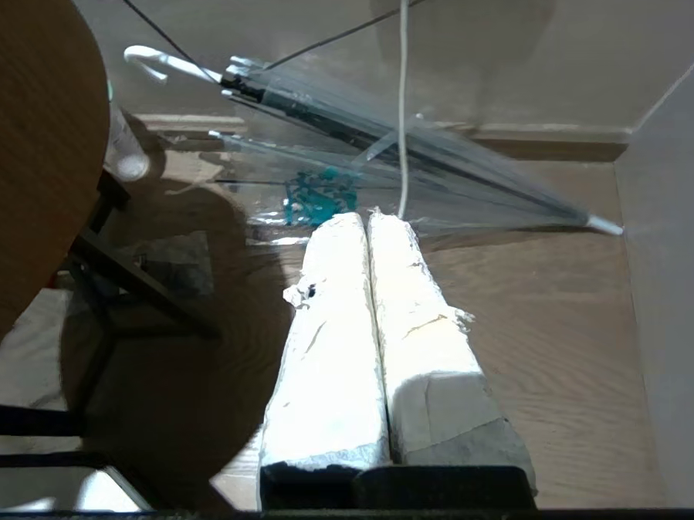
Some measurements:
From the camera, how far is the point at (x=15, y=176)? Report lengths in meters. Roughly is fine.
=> 0.24
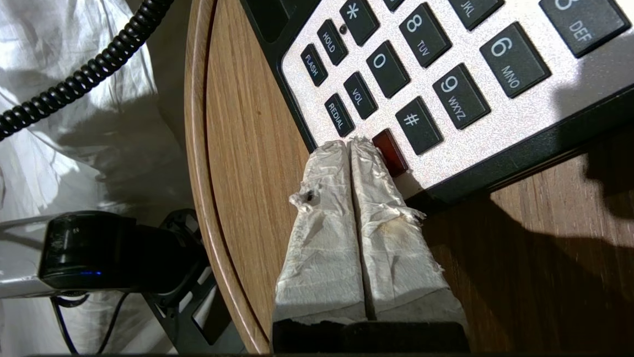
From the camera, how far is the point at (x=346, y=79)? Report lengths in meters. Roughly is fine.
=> 0.12
